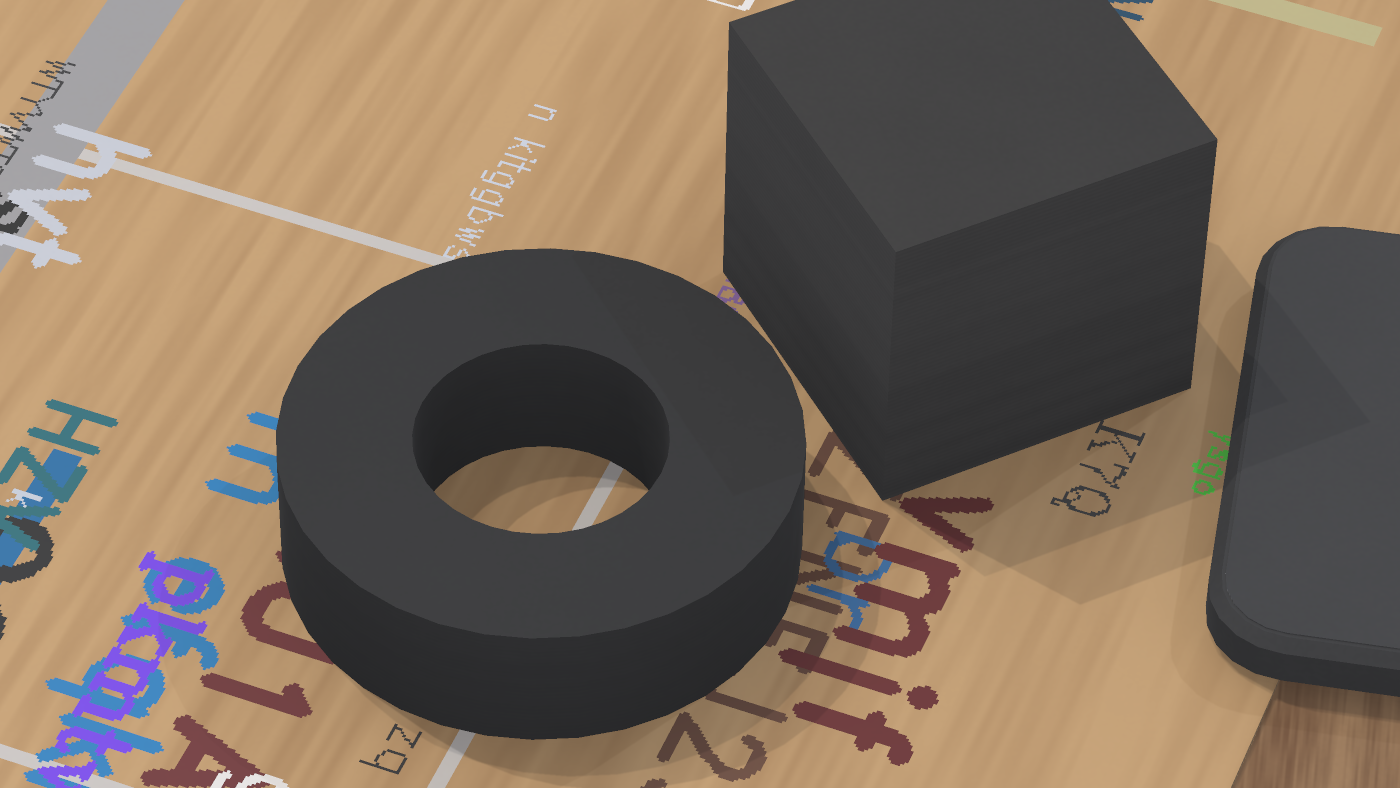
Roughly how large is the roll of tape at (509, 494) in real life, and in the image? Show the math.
Actual size ≈ 6.5 cm
Opposite edges: (279, 504), (804, 483)
Size in the image = √((804 − 279)² + (504 − 483)²) = 525 px
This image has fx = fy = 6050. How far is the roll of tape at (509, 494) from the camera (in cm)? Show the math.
Depth = focal length × actual size ÷ size in the image = 6050 × 6.5 ÷ 525 = 74.9 cm
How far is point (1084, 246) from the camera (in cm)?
75.3
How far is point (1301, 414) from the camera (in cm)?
77.0
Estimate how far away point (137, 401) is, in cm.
77.9
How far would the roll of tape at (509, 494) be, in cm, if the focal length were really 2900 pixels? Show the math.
Depth = focal length × actual size ÷ size in the image = 2900 × 6.5 ÷ 525 = 35.9 cm
